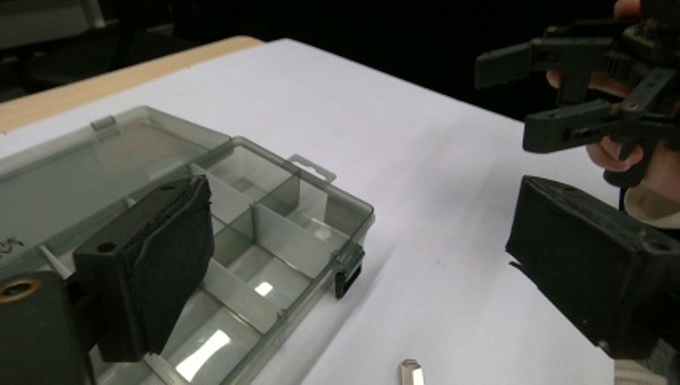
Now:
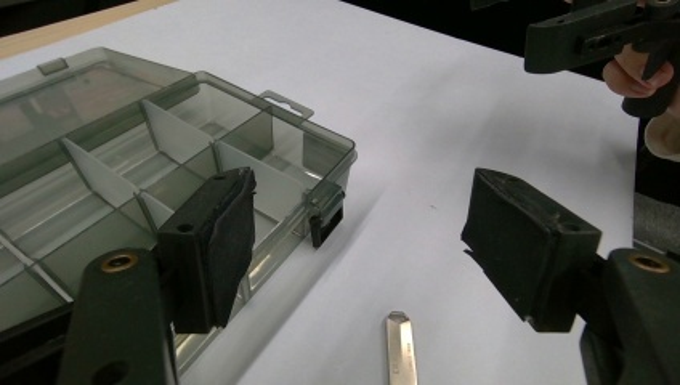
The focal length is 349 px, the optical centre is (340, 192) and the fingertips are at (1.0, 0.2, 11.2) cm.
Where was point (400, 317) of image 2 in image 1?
[413, 364]
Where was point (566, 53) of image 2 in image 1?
[557, 140]
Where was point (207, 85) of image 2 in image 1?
[242, 148]
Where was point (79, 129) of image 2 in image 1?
[138, 188]
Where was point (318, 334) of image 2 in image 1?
[341, 378]
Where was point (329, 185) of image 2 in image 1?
[353, 245]
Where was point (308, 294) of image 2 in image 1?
[332, 341]
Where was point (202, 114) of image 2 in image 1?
[235, 171]
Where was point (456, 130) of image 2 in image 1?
[457, 190]
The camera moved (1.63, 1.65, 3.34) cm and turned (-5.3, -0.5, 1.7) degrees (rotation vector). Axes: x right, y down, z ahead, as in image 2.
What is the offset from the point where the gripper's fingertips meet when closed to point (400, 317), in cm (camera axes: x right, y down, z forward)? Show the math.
Same point in image 1: (413, 364)
Lens distortion: small
Without the rotation = (413, 364) rotated by (5.3, 0.5, -1.7) degrees = (418, 324)
Shift in x = 418 - 400 = 18 px
Pixels from centre = 418 - 340 = 78 px
Depth = (focal length · move right - pixels from centre · move ahead) / shift = (349 · 1.63 - 78 · 3.34) / 18 = (568.87 - 260.52) / 18 = 308.35 / 18 = 17.1 cm
Right of the camera = (x - centre x) · depth / focal length = (400 - 340) · 17.1 / 349 = 2.9 cm
Down from the camera = (y - centre y) · depth / focal length = (317 - 192) · 17.1 / 349 = 6.1 cm
Offset = (right, down, depth) - fingertips = (2.9, 6.1, 17.1) - (1.0, 0.2, 11.2) = (1.9, 5.9, 5.9) cm
Between the fingers? no
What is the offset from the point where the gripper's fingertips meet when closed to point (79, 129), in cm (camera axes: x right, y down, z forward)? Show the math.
Same point in image 1: (138, 188)
Lens distortion: small
Without the rotation = (138, 188) rotated by (5.3, 0.5, -1.7) degrees = (141, 162)
Shift in x = 141 - 79 = 62 px
Pixels from centre = 141 - 340 = -199 px
Depth = (focal length · move right - pixels from centre · move ahead) / shift = (349 · 1.63 - (-199) · 3.34) / 62 = (568.87 - (-664.66)) / 62 = 1233.53 / 62 = 19.9 cm
Right of the camera ≈ -15.1 cm
Down from the camera ≈ -3.7 cm
Offset = (right, down, depth) - fingertips = (-15.1, -3.7, 19.9) - (1.0, 0.2, 11.2) = (-16.1, -3.9, 8.7) cm
Between the fingers? no
